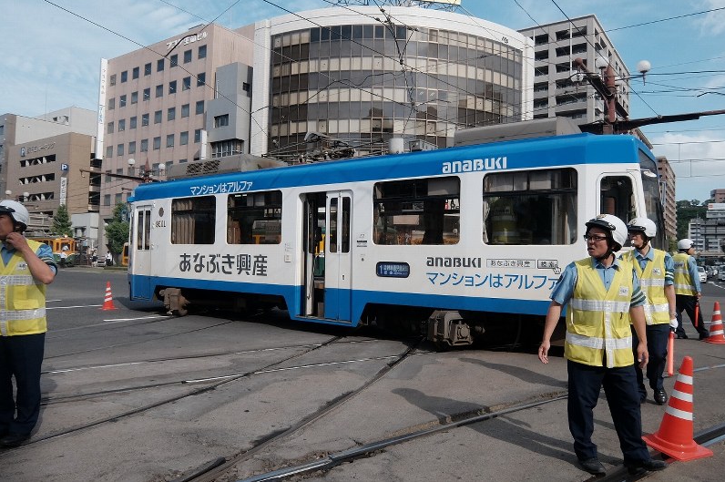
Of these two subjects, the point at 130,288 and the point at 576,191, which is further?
the point at 130,288

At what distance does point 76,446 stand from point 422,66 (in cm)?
4228

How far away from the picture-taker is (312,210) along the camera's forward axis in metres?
10.8

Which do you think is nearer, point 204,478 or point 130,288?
point 204,478

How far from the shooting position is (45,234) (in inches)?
2206

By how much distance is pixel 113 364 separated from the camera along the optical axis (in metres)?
7.76

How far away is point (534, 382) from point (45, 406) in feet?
17.7

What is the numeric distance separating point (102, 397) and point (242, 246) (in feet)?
19.1

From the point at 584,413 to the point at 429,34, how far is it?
43412mm

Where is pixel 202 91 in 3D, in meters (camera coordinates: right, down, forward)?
(-17.16, -16.03, 61.42)

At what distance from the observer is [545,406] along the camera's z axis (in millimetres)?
5873

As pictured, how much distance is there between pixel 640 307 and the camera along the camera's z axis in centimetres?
421

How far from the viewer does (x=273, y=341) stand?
1004cm

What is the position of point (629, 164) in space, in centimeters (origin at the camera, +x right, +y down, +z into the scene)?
(355, -102, 759)

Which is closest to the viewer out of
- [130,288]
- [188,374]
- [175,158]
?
[188,374]

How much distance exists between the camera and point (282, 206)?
1104 centimetres

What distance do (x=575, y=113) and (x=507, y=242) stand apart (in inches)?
2501

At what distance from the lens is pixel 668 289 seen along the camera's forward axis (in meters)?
6.18

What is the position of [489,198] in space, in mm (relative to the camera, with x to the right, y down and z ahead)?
(1879, -633, 8459)

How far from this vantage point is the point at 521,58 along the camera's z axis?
1877 inches

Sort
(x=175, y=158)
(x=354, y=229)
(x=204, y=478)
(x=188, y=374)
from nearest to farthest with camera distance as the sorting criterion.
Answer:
(x=204, y=478) < (x=188, y=374) < (x=354, y=229) < (x=175, y=158)

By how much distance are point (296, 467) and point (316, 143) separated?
923cm

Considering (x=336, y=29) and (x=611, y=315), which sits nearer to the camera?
(x=611, y=315)
